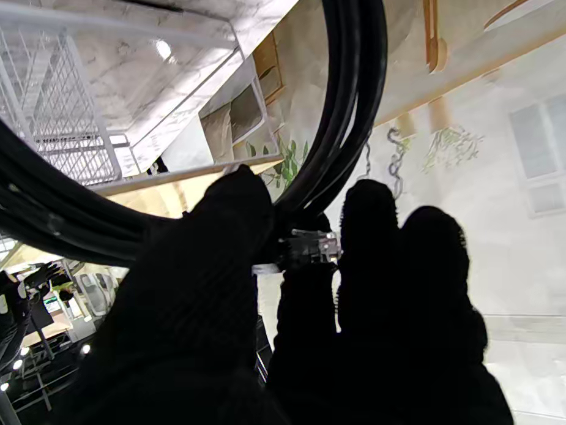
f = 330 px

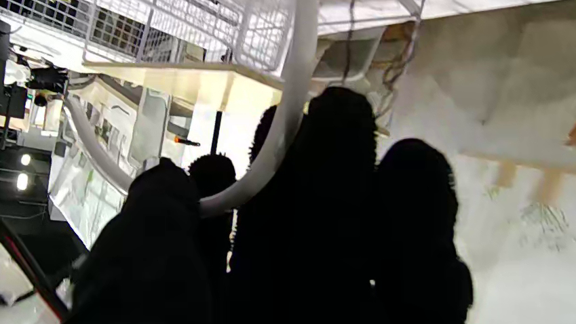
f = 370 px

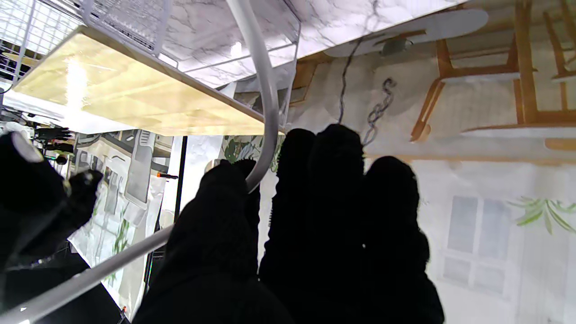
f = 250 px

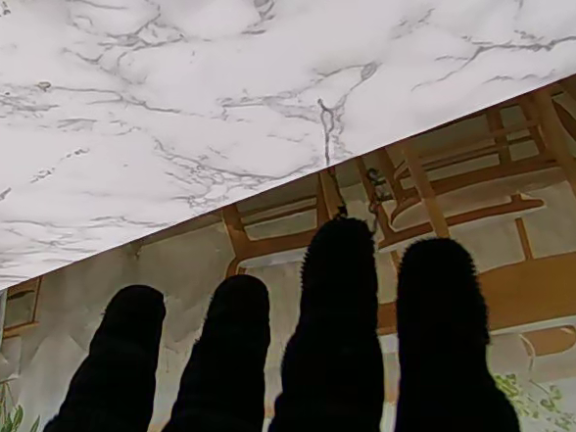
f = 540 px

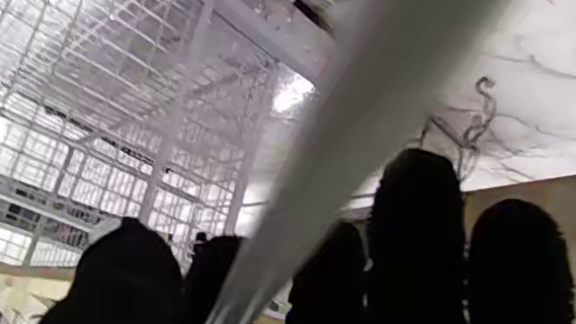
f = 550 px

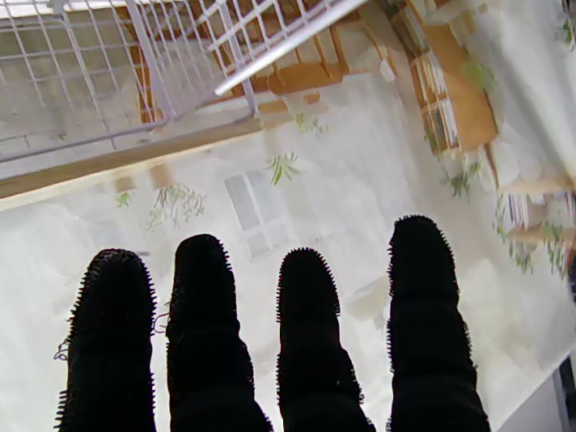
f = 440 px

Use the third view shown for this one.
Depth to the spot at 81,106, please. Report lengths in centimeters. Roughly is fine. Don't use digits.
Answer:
thirty-nine centimetres
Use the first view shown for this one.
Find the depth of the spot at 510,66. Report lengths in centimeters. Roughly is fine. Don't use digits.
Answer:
forty-five centimetres
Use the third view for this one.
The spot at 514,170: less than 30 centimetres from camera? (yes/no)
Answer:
no
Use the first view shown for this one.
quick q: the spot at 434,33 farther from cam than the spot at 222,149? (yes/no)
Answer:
no
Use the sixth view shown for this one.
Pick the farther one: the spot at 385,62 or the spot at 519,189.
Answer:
the spot at 519,189
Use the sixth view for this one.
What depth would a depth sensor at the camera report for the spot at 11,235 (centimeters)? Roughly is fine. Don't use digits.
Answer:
sixty-three centimetres
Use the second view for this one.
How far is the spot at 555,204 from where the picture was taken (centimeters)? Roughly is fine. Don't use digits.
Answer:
fifty-seven centimetres
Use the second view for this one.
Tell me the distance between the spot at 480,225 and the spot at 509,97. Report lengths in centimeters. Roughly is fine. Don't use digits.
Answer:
twenty-two centimetres
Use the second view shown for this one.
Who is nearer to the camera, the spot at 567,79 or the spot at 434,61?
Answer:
the spot at 567,79
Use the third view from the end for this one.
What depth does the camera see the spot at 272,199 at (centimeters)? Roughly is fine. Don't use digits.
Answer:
seventy-one centimetres
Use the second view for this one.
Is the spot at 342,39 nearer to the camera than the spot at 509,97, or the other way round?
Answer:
the spot at 509,97
